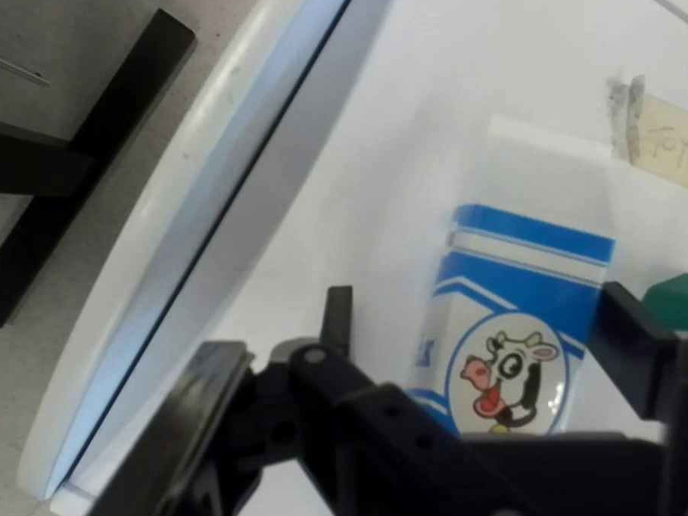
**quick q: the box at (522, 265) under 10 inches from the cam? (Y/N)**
Y

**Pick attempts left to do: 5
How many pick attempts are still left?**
5 pick attempts

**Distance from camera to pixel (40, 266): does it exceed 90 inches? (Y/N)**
N

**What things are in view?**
A blue and white carton with a cow on it, a piece of tape with writing, part of a green object, a white table and a black gripper.

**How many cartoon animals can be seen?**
There is one cartoon animal.

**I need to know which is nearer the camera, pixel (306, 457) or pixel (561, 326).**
pixel (306, 457)

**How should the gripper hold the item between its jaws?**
Gently by its sides, without crushing it.

